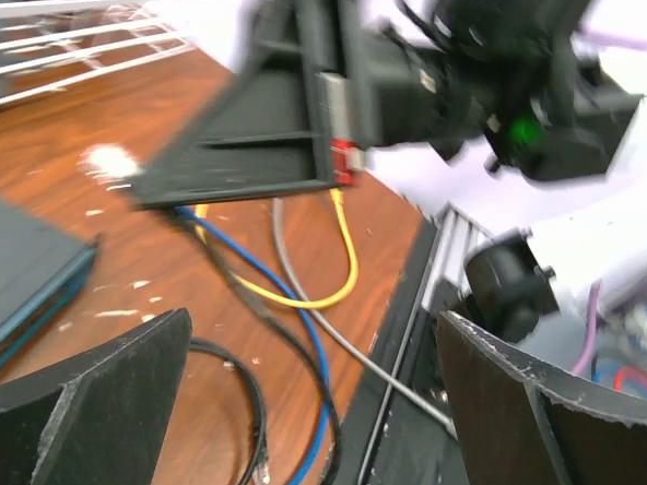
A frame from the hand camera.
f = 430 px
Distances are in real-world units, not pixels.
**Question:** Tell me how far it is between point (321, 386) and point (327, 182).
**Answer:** 9.4 inches

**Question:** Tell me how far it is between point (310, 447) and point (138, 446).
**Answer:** 10.0 inches

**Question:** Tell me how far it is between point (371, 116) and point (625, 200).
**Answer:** 12.0 inches

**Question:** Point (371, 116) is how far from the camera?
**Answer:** 7.6 inches

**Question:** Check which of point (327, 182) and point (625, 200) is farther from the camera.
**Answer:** Point (625, 200)

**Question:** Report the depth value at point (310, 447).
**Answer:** 13.1 inches

